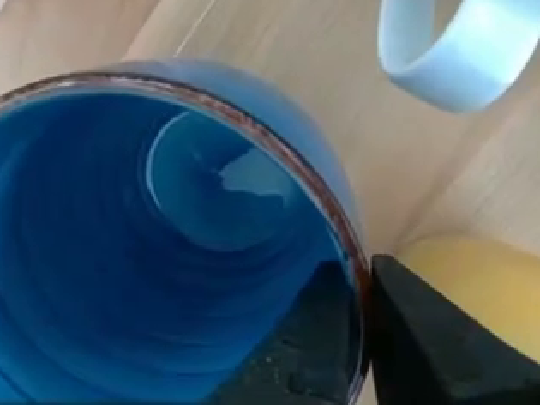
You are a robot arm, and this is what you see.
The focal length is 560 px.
Query: Find the distance between the point at (403, 368) and the camera. (Unit: m)
Result: 0.07
Query: Given the point at (98, 132) and the point at (309, 335), return the one farther from the camera.
Result: point at (98, 132)
Query: Now find how far the point at (342, 378) is from the point at (98, 132). (Unit: m)
Result: 0.11
Query: What's the straight distance from the point at (336, 222) over to the point at (309, 335)? (Unit: m)
Result: 0.02
